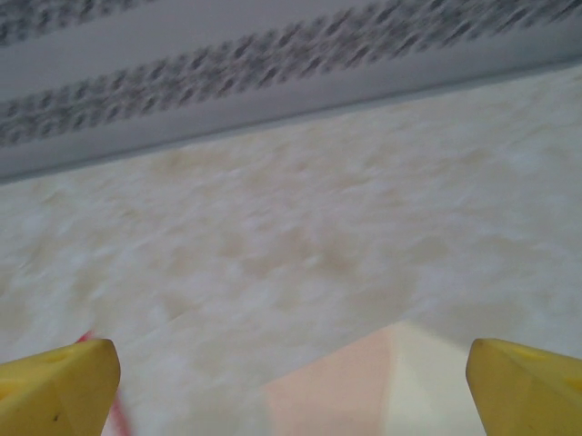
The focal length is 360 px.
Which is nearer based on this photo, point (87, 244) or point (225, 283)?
point (225, 283)

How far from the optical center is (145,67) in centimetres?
46.6

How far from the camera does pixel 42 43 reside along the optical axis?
1.453 ft

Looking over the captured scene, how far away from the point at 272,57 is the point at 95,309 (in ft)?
1.187

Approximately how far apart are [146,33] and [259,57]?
13.9cm

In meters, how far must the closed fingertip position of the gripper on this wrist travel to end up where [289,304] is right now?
0.232

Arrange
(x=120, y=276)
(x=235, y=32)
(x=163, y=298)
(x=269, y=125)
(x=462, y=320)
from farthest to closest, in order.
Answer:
(x=269, y=125) → (x=235, y=32) → (x=120, y=276) → (x=163, y=298) → (x=462, y=320)

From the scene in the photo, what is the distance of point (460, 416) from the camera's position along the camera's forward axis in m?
0.240

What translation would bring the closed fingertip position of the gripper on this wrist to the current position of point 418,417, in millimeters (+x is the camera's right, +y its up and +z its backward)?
(88, -100, -152)

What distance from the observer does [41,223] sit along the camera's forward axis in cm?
49.0

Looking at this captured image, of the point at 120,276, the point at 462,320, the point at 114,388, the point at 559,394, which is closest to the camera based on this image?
the point at 559,394

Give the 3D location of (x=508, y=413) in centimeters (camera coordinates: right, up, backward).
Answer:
(4.8, -4.2, -7.8)

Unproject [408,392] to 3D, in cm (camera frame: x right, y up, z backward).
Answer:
(8.5, -12.3, -25.6)

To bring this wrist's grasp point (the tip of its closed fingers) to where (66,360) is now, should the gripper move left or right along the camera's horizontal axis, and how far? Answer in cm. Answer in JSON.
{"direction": "left", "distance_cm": 4.9}

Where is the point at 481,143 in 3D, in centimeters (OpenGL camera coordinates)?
(20.2, 8.4, -37.7)

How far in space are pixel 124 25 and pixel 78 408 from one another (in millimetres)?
472

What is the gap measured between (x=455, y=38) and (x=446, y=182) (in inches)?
7.90

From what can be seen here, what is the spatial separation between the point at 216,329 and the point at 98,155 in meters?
0.398

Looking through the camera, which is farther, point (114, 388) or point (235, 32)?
point (235, 32)

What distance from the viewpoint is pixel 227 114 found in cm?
51.7

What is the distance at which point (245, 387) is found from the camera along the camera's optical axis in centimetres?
28.8

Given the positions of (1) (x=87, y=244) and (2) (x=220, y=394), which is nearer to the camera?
(2) (x=220, y=394)

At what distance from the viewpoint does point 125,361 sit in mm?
330

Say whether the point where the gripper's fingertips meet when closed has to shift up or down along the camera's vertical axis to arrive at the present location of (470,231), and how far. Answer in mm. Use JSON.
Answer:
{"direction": "up", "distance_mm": 27}

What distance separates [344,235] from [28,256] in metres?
0.403

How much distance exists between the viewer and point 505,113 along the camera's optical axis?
39.4 centimetres

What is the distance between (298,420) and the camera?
0.263 meters
